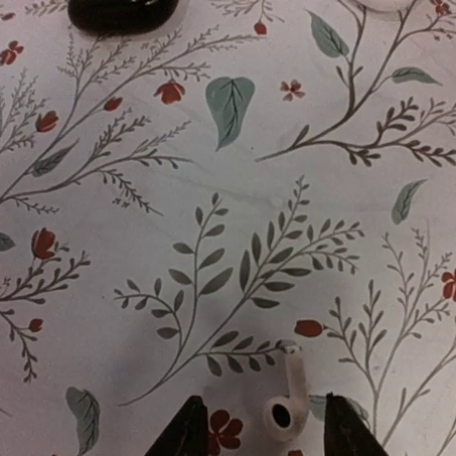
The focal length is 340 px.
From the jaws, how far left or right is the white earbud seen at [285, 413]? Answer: 0.6 centimetres right
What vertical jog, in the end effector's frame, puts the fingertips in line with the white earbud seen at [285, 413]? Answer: 1.3 centimetres down
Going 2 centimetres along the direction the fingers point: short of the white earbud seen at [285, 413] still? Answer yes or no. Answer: no
